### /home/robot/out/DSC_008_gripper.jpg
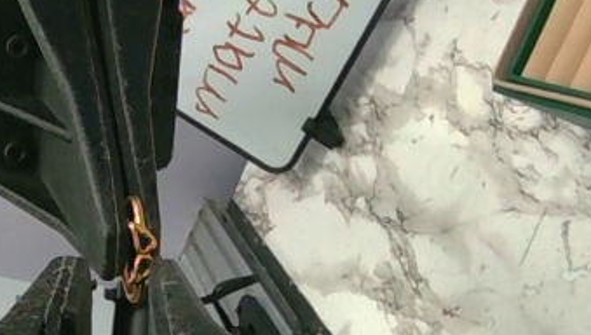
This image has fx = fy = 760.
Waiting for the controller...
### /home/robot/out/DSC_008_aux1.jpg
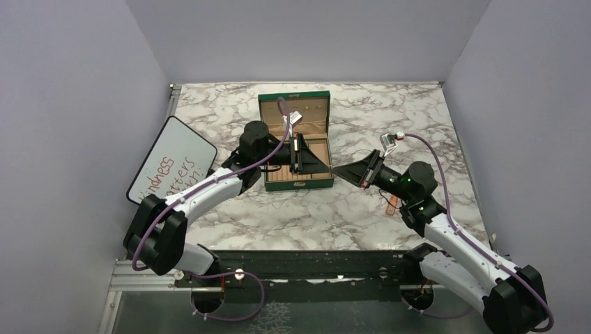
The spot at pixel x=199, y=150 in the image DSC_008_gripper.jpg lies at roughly 32.6 inches from the camera.
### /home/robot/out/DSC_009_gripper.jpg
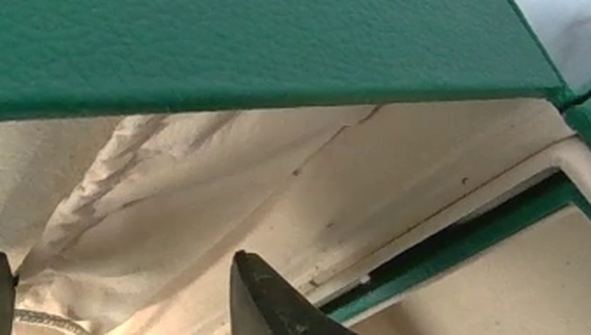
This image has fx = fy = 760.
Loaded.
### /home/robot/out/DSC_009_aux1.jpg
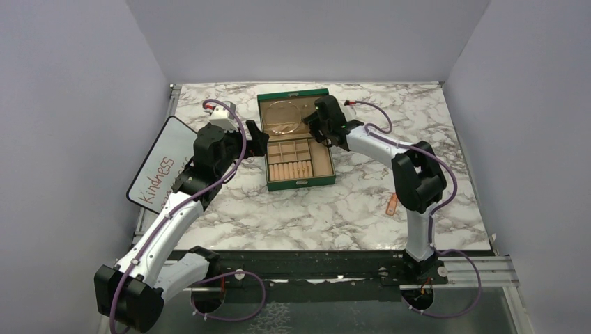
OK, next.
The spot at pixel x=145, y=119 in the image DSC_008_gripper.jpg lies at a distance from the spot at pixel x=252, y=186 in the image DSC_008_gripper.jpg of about 23.4 inches.
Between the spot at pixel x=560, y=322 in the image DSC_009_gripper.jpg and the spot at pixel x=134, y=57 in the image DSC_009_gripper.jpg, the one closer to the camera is the spot at pixel x=134, y=57 in the image DSC_009_gripper.jpg.
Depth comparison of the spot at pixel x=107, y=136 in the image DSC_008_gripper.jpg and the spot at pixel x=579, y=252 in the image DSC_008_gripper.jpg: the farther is the spot at pixel x=579, y=252 in the image DSC_008_gripper.jpg.
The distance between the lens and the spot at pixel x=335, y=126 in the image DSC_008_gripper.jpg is 25.1 inches.
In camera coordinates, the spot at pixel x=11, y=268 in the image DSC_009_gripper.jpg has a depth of 6.0 inches.
